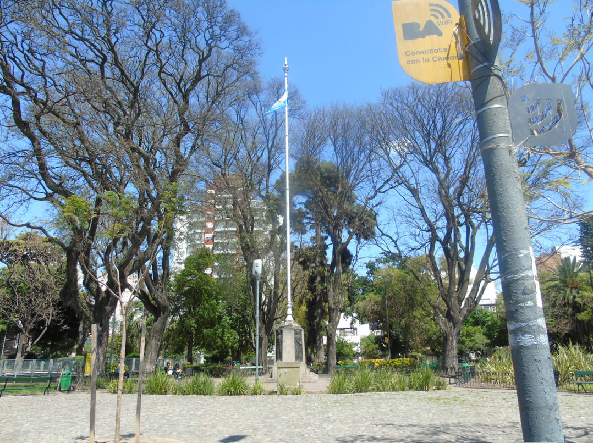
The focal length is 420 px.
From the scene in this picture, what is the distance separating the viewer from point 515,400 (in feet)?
38.7

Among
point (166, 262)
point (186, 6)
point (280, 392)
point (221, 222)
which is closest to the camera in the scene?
point (280, 392)

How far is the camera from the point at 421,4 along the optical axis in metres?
3.17

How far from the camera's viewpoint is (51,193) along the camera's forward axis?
54.9ft

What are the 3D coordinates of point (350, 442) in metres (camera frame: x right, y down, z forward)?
(0.84, 3.42, 6.51)

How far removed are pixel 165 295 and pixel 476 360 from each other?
3843cm

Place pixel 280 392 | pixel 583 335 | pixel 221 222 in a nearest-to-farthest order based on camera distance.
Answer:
pixel 280 392 < pixel 221 222 < pixel 583 335

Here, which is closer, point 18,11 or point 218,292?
point 18,11

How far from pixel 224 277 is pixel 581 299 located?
1181 inches

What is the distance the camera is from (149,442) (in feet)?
22.1

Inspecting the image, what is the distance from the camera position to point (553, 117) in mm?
3133

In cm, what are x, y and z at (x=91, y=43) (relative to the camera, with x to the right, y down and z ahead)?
(-853, -741, 1750)

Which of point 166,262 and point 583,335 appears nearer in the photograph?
point 166,262

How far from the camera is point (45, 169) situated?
53.2 feet

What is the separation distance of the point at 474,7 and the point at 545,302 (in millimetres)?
41135

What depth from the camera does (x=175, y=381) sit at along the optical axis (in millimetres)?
15117

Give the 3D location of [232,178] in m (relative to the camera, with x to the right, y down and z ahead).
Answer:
(-3.88, -2.64, 25.70)

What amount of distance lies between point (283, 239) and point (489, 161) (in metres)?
25.0

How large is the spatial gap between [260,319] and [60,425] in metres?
18.9

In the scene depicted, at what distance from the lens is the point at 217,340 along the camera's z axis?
38312 mm

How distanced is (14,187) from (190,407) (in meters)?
11.2

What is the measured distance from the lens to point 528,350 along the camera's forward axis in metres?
2.32

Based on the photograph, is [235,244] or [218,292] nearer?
[235,244]
